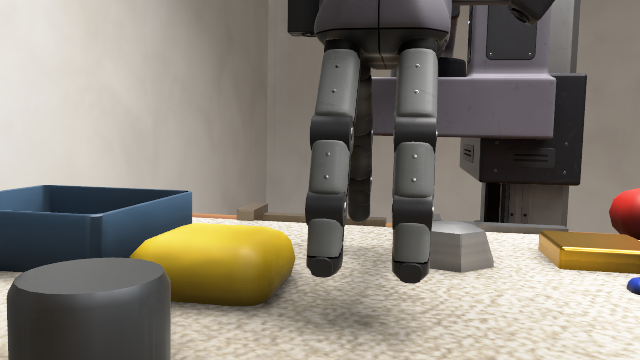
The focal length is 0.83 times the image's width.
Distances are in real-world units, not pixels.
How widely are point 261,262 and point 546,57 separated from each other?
2.240 ft

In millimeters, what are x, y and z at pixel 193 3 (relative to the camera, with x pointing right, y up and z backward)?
(-557, 777, -2360)

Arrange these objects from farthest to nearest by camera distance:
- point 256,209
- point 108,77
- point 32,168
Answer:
point 108,77
point 32,168
point 256,209

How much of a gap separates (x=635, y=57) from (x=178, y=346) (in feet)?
12.619

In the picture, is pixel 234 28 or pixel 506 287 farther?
pixel 234 28

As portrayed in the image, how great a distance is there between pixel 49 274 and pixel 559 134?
790 millimetres

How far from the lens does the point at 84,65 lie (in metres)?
1.602

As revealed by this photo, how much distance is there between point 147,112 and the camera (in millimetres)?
1989

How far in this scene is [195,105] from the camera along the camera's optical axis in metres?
2.420

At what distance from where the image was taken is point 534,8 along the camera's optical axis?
0.267m

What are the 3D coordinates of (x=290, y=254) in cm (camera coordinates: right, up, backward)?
(-1.6, -4.0, -28.7)

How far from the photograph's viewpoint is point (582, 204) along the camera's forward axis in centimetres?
348.5

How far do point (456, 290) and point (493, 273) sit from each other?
1.87 inches

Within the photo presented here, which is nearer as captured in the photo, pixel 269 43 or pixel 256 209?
pixel 256 209

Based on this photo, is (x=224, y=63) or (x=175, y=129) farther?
(x=224, y=63)

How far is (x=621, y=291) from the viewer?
0.283m

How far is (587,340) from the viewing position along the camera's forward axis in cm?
21.4

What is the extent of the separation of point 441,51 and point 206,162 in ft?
7.697

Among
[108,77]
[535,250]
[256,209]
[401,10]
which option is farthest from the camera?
[108,77]

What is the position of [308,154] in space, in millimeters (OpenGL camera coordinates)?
(-81, 180, -3773)

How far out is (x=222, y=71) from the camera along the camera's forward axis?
8.992 ft

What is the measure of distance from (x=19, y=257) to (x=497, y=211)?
3.204 ft

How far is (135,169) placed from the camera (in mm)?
1918
